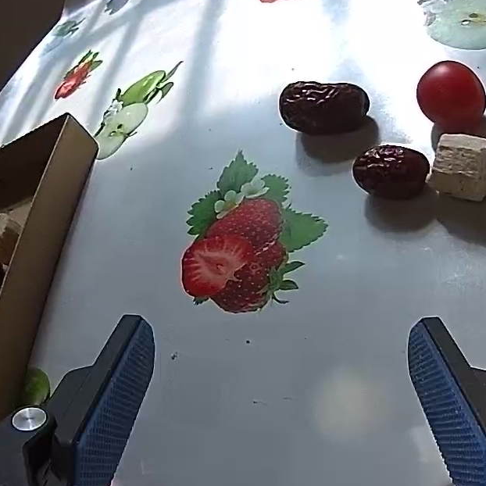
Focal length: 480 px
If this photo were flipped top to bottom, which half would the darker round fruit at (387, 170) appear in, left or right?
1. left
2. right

2

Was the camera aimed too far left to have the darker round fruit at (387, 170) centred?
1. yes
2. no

1

